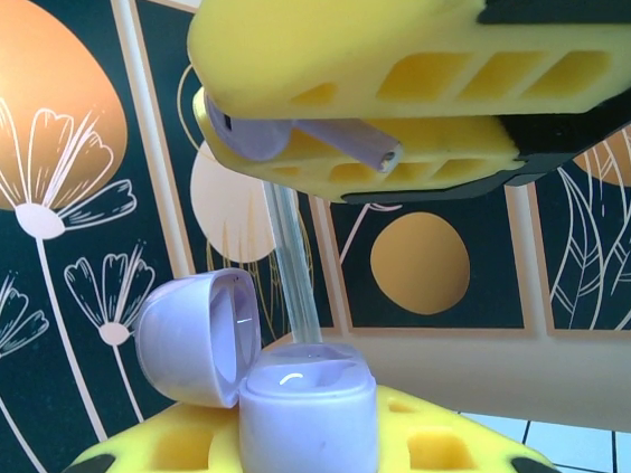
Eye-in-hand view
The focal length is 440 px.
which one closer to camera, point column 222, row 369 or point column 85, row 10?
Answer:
point column 222, row 369
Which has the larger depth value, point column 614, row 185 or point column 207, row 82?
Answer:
point column 614, row 185
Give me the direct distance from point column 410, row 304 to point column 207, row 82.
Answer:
0.765m
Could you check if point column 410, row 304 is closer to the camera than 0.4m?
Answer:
no
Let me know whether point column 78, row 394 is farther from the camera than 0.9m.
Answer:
no
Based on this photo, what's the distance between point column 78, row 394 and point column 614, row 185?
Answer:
0.745m
